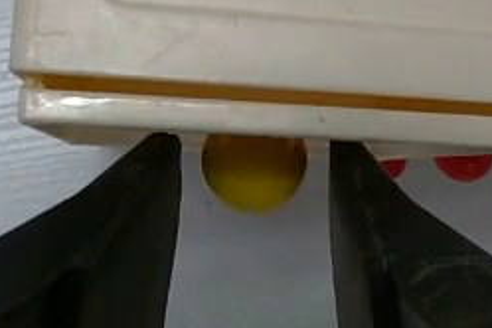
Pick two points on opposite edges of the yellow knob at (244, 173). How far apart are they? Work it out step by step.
True size ≈ 1.8 cm
Endpoints: (203, 172), (304, 176)
Size in the image = √((304 - 203)² + (176 - 172)²) = 101 px
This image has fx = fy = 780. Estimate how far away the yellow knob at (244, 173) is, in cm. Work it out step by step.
Distance from the camera = focal length · true size / size in the image = 780 · 1.8 / 101 = 13.9 cm
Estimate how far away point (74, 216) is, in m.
0.100
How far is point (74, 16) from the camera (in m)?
0.102
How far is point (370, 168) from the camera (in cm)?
12.2
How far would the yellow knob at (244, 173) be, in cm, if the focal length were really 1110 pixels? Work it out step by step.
Distance from the camera = focal length · true size / size in the image = 1110 · 1.8 / 101 = 19.8 cm
